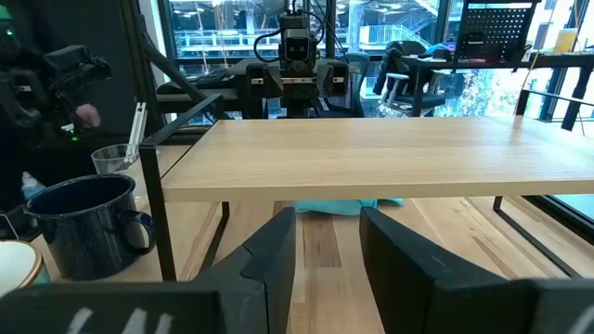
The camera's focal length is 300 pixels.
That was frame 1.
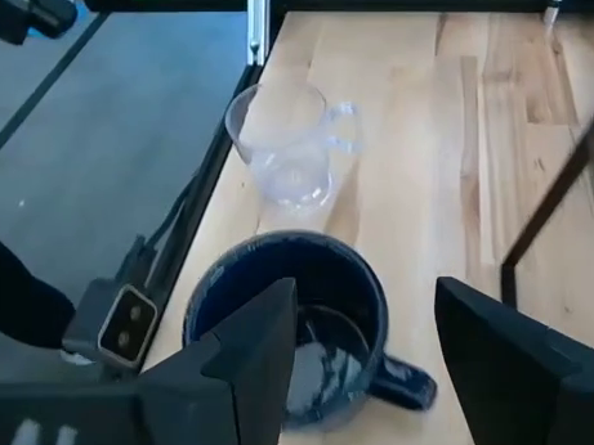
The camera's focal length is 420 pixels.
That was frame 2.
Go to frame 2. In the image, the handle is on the right.
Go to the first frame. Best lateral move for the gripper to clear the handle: right.
